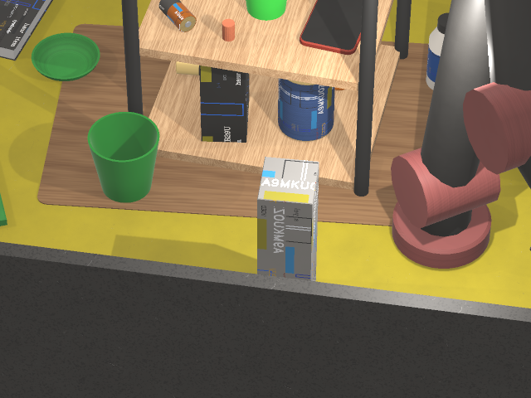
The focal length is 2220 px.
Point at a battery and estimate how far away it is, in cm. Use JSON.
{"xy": [178, 14], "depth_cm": 280.5}
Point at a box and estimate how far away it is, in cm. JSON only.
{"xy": [288, 219], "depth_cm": 260.5}
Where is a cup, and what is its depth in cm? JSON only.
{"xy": [124, 154], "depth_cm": 290.0}
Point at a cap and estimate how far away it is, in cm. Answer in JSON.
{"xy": [228, 30], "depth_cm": 279.2}
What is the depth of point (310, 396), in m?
2.633
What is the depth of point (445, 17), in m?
2.959
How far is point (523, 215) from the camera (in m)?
2.860
